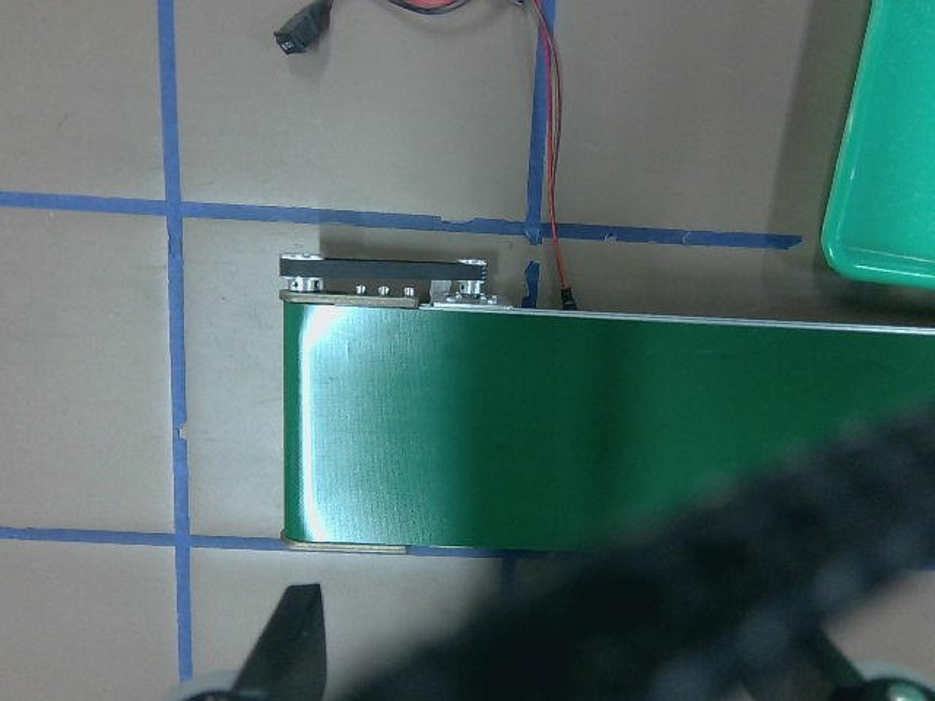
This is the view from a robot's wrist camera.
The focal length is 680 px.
The depth of the green tray @ (878,237) is 0.467 m.
The side offset from the fingertips to the green tray @ (878,237) works out to 0.270 m to the right.
In my own camera frame, to point at the green tray @ (878,237) I have to go up.
